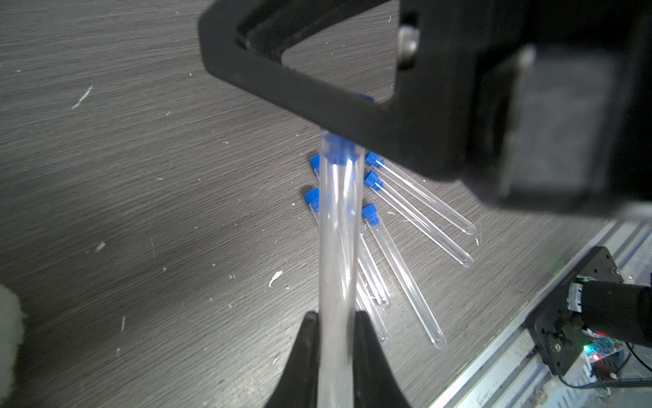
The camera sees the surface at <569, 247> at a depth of 335 millimetres.
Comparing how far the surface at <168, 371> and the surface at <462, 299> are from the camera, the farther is the surface at <462, 299>.
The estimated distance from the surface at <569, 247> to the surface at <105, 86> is 584 millimetres.
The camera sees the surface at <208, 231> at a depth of 196 millimetres.
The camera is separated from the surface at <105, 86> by 193 millimetres.
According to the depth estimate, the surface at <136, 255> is 178 millimetres from the camera.
